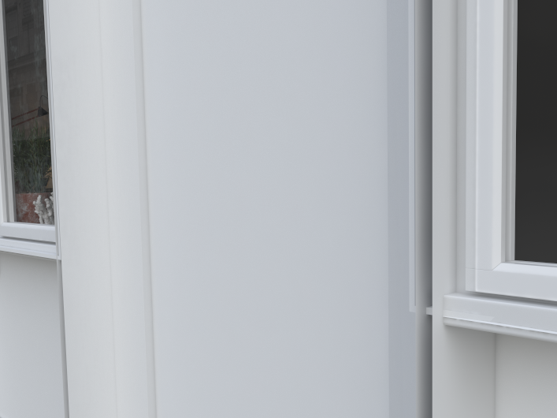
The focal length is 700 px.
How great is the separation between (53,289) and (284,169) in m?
1.15

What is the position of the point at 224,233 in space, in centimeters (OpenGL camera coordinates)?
(-13, -6, -160)

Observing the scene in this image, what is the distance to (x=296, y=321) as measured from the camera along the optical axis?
1.45 meters

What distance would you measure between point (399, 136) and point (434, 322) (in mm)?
351

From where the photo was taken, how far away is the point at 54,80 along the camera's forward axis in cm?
181

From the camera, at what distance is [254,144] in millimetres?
1514

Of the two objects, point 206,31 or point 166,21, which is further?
point 166,21

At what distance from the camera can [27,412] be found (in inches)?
97.0

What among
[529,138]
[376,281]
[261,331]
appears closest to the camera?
[376,281]

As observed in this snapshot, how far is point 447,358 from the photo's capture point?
103 cm

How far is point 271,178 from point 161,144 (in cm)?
41

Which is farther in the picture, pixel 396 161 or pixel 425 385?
pixel 396 161

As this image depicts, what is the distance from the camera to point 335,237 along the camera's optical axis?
1360 millimetres

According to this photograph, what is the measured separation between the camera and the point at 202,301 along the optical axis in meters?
1.68

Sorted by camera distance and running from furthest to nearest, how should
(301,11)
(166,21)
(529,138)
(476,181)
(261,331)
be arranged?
(529,138), (166,21), (261,331), (301,11), (476,181)

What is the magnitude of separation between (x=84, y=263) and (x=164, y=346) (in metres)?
0.32

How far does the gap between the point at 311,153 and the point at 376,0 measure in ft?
1.01

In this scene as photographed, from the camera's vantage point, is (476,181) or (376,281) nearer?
(476,181)

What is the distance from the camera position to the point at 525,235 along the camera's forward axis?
6.11 meters

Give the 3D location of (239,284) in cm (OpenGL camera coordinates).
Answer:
(-9, -17, -157)

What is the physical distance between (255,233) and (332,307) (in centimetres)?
26

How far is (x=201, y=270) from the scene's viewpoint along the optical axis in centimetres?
167

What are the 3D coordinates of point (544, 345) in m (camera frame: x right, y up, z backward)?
(0.40, -0.21, -1.07)
